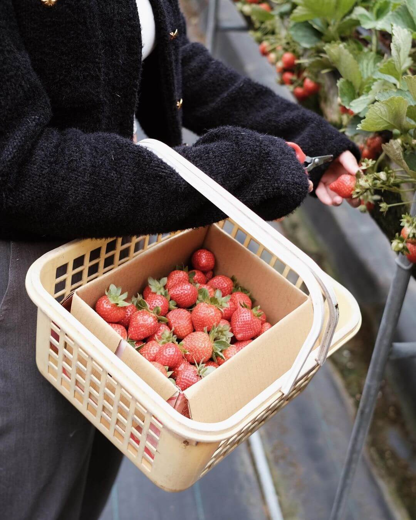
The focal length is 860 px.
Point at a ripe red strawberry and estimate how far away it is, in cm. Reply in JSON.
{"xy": [245, 324], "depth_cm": 111.1}
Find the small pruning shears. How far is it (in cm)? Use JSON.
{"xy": [308, 159], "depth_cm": 116.7}
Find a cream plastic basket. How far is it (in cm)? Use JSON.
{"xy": [127, 391], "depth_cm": 93.9}
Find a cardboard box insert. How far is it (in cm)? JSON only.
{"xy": [235, 369], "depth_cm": 99.7}
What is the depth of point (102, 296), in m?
1.110
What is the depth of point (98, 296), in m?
1.105
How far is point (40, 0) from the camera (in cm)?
97.3
